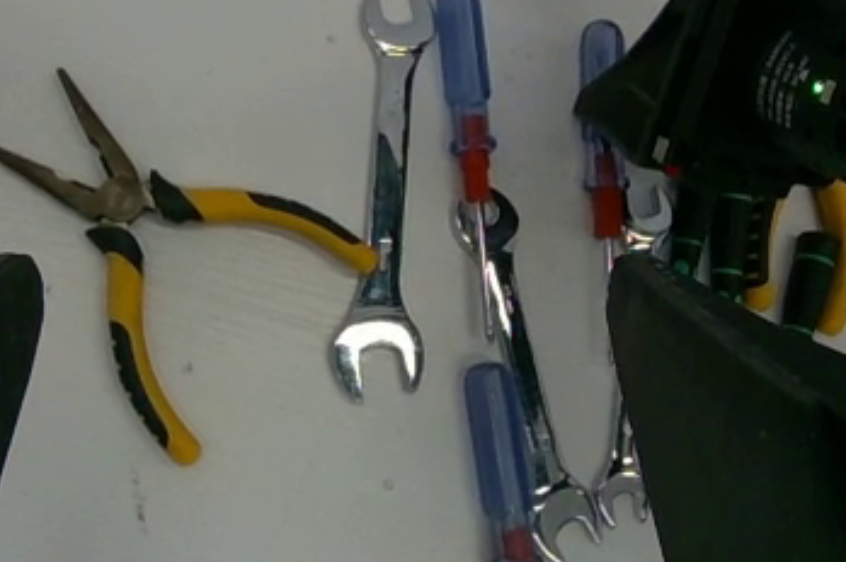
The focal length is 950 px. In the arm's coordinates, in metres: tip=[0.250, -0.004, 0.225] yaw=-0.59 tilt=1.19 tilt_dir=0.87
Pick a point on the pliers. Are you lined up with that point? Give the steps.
Pliers: at (124, 289)
Going straight down, the gripper lands at: (191, 383)
Error right in the picture ≈ -0.027 m
Error up in the picture ≈ 0.034 m
Picture right, in the arm's axes = (cos(yaw), sin(yaw)) = (cos(-0.59), sin(-0.59)) = (0.831, -0.556)
Picture up, in the arm's axes = (-sin(yaw), cos(yaw)) = (0.556, 0.831)
Move = error right · picture right + error up · picture up = -0.027 · (0.831, -0.556) + 0.034 · (0.556, 0.831) = (-0.004, 0.043) m
New position = tip + move = (0.250, -0.004) + (-0.004, 0.043) = (0.246, 0.039) m
Distance to move = √((-0.004)² + 0.043²) = 0.043 m
Lined up (within 0.02 m)? 0.043 ≥ 0.02, so no
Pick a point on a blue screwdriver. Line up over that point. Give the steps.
Blue screwdriver: at (500, 485)
Going straight down, the gripper lands at: (191, 383)
Error right in the picture ≈ 0.120 m
Error up in the picture ≈ -0.039 m
Picture right, in the arm's axes = (cos(yaw), sin(yaw)) = (cos(-0.59), sin(-0.59)) = (0.831, -0.556)
Picture up, in the arm's axes = (-sin(yaw), cos(yaw)) = (0.556, 0.831)
Move = error right · picture right + error up · picture up = 0.120 · (0.831, -0.556) + (-0.039) · (0.556, 0.831) = (0.078, -0.099) m
New position = tip + move = (0.250, -0.004) + (0.078, -0.099) = (0.328, -0.103) m
Distance to move = √(0.078² + (-0.099)²) = 0.126 m
Already lined up (within 0.02 m)? 0.126 ≥ 0.02, so no
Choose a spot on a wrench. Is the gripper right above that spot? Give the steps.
Wrench: at (384, 195)
Going straight down, the gripper lands at: (191, 383)
Error right in the picture ≈ 0.076 m
Error up in the picture ≈ 0.079 m
Picture right, in the arm's axes = (cos(yaw), sin(yaw)) = (cos(-0.59), sin(-0.59)) = (0.831, -0.556)
Picture up, in the arm's axes = (-sin(yaw), cos(yaw)) = (0.556, 0.831)
Move = error right · picture right + error up · picture up = 0.076 · (0.831, -0.556) + 0.079 · (0.556, 0.831) = (0.107, 0.023) m
New position = tip + move = (0.250, -0.004) + (0.107, 0.023) = (0.357, 0.019) m
Distance to move = √(0.107² + 0.023²) = 0.109 m
Lined up (within 0.02 m)? 0.109 ≥ 0.02, so no
